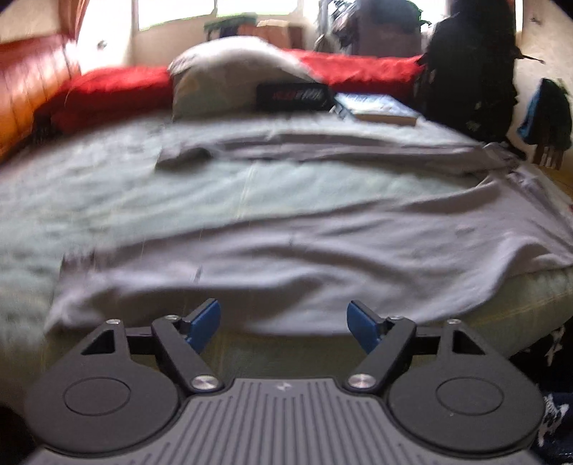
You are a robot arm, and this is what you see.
Pixel [457, 77] or pixel [227, 283], which one's closer?
=> It's pixel [227, 283].
Could you estimate how far pixel [279, 162] is from the camera?
=> Approximately 379 mm.
Is the distance from the camera to pixel [279, 177] smaller than the distance from the camera to pixel [101, 290]?
=> no
Range to pixel [167, 65]?
=> Maybe 1899 mm.
